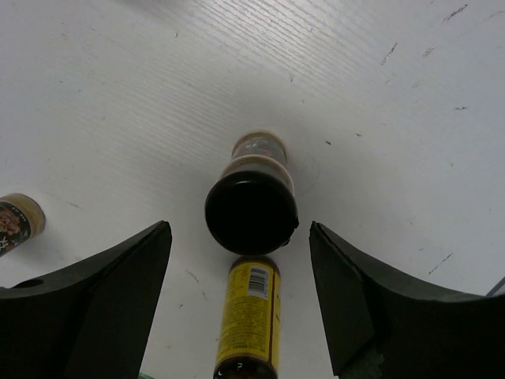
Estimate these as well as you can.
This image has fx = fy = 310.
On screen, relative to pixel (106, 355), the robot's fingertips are higher.
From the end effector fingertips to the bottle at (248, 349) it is 7 centimeters.
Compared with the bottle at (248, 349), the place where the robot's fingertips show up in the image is higher.
